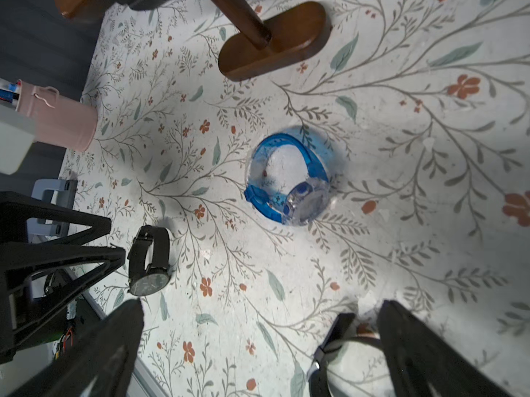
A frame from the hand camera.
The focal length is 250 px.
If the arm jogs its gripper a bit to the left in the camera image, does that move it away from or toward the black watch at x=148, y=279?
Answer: toward
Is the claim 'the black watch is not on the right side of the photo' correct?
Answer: yes
